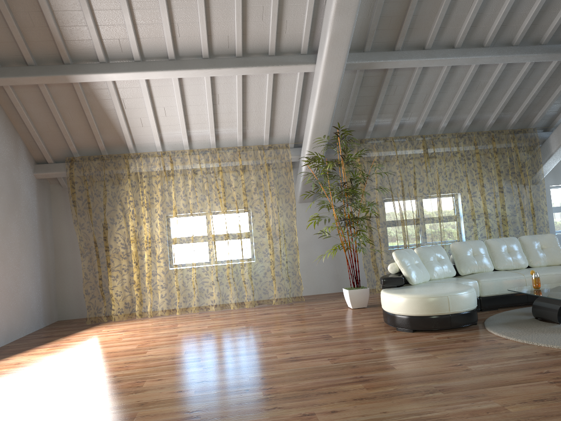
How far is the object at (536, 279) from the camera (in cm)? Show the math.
Opposite edges: (533, 269), (536, 289)
Real span ~ 20.1 cm
Apparent span = sqrt((536 - 533)**2 + (289 - 269)**2) = 20 px
Focal length ~ 490 px
Distance = focal length * real span / apparent span = 490 * 20.1 / 20 = 492.4 cm
